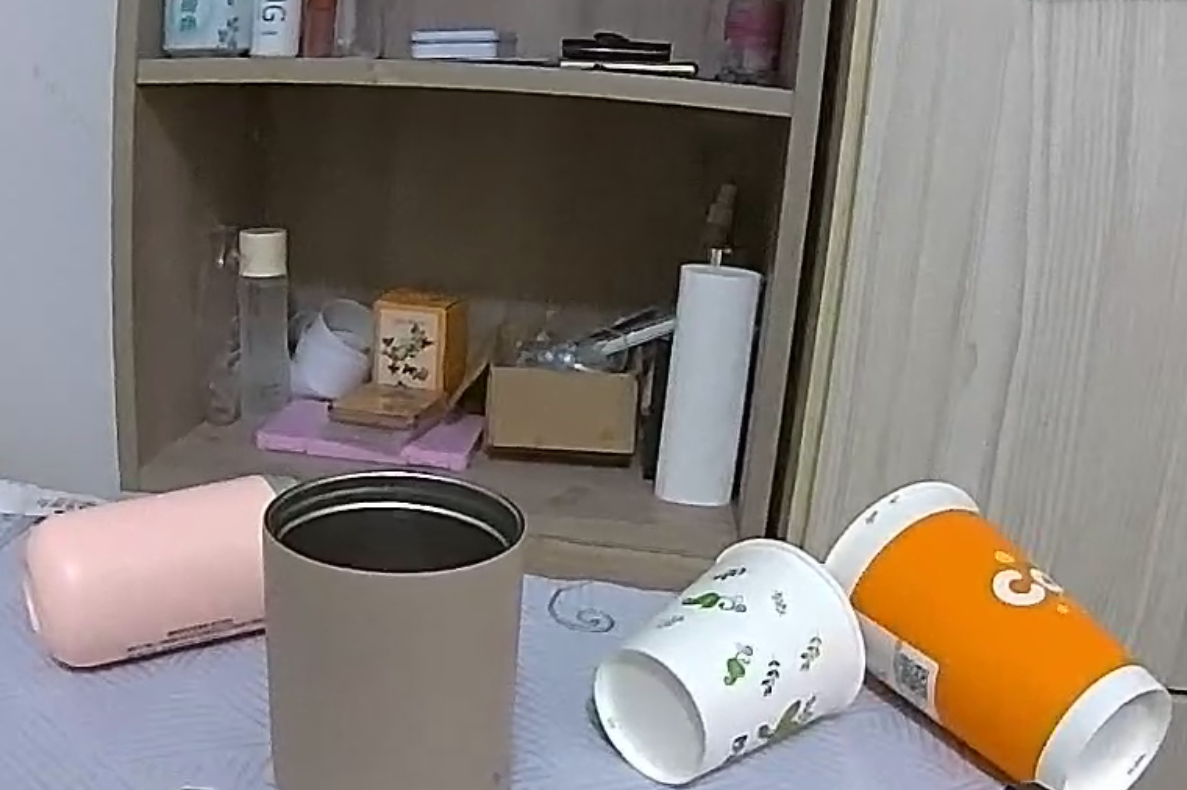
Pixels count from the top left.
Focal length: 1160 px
Prompt: Is a small rightward camera yaw a good way to centre the pink cup @ (x=136, y=576)?
a) no b) yes
Response: a

Prompt: Which way would a fan aimed from the tan cup @ (x=414, y=725) at the orange cup @ (x=970, y=626) push the air, right or left as seen by the camera?
a) right b) left
Response: a

Prompt: If the orange cup @ (x=970, y=626) were nudged slightly to the left from the camera's view, would the orange cup @ (x=970, y=626) and the pink cup @ (x=136, y=576) end up closer together or further apart?
a) closer together b) further apart
Response: a

Prompt: A hand reaching in from which edge of the photo is less likely to knock the tan cup @ (x=414, y=725), right or left?
a) left b) right
Response: b

